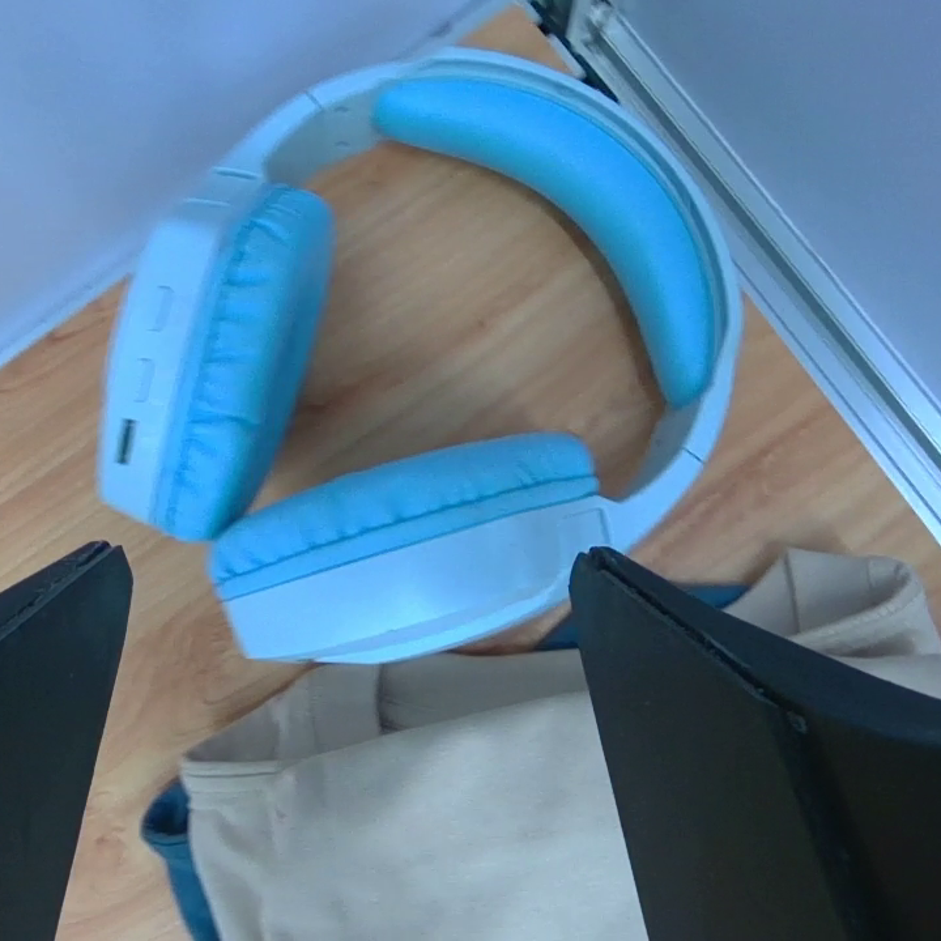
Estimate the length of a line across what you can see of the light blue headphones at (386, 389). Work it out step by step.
Physical size ≈ 19.2 cm
Opposite edges: (212, 549), (658, 142)
Apparent size = √((658 - 212)² + (549 - 142)²) = 604 px
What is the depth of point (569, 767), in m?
0.254
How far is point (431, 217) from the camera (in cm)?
32.3
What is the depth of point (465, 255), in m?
0.319
